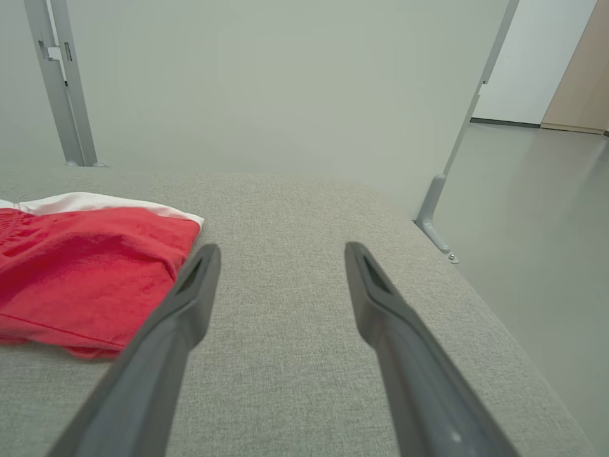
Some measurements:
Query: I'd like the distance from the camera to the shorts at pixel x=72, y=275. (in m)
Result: 0.200 meters
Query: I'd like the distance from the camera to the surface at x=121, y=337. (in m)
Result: 0.186 meters
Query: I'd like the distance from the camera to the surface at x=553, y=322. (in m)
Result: 1.224 meters
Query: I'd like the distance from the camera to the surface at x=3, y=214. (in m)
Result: 0.216 meters
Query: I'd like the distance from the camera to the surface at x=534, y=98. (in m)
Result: 3.286 meters
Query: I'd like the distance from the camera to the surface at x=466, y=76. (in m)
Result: 0.839 meters
